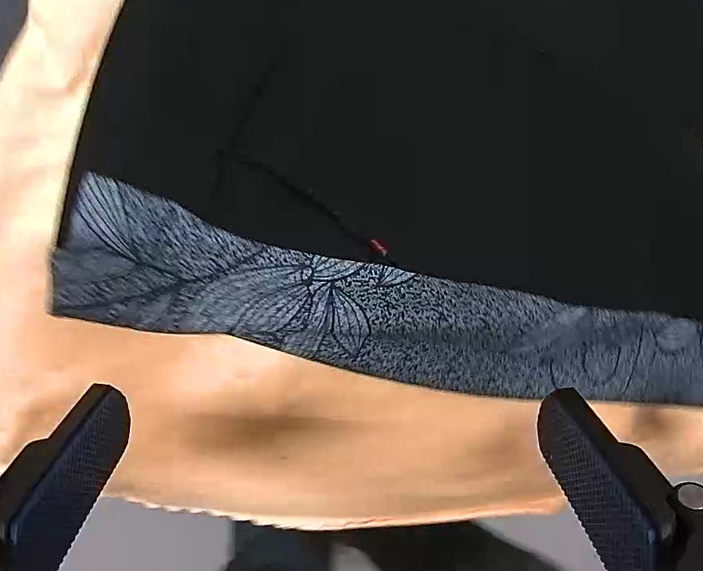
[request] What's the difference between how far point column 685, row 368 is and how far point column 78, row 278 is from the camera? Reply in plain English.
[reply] 11.3 cm behind.
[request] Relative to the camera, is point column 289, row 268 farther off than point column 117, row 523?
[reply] no
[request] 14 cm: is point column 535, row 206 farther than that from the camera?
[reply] yes
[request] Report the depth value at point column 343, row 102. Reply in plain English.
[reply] Approximately 20.8 cm.
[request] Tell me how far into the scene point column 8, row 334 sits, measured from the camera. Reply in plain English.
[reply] 18.9 cm from the camera.
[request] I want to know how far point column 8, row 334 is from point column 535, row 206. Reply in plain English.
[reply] Roughly 26.7 cm in a straight line.
